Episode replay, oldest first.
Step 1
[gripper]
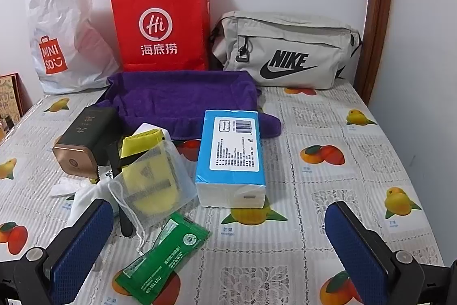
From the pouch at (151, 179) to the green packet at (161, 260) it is 10.7 centimeters.
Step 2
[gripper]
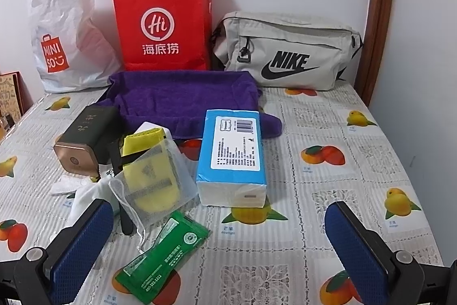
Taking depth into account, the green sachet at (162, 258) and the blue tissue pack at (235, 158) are 16.0 centimeters apart.
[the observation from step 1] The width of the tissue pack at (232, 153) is 8.7 centimeters.
